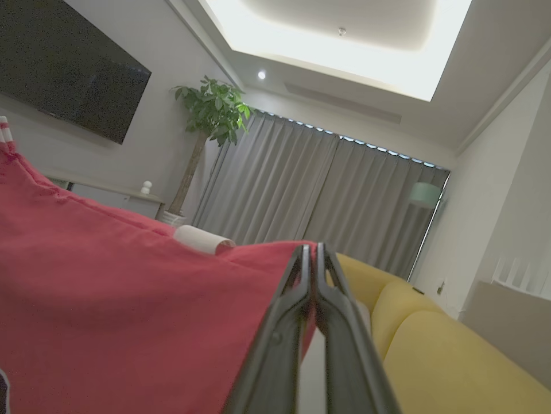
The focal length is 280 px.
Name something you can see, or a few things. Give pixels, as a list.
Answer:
- garment [86, 276]

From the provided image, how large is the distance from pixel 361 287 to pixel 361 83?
6.630 feet

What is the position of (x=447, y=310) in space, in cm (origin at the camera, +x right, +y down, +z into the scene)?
(101.5, 61.2, 151.9)

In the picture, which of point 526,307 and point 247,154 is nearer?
point 526,307

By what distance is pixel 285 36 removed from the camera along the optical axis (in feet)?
9.396

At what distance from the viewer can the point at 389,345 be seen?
1.256 metres

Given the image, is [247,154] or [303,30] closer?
[303,30]

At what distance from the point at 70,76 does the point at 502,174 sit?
293.4 centimetres

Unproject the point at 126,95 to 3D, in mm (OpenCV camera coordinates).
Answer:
(-1253, -942, 2617)

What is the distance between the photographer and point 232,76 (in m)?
3.923

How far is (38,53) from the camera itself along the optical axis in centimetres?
197.8

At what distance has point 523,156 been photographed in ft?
4.403

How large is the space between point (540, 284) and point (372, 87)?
231.2cm

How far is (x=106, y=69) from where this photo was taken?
7.872 feet

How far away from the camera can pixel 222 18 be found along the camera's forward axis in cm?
299.9

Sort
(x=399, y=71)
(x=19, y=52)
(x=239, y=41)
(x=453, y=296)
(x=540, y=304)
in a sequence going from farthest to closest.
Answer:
1. (x=239, y=41)
2. (x=399, y=71)
3. (x=19, y=52)
4. (x=453, y=296)
5. (x=540, y=304)

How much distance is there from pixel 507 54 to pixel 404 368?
6.800ft

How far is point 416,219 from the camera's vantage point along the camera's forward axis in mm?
3212
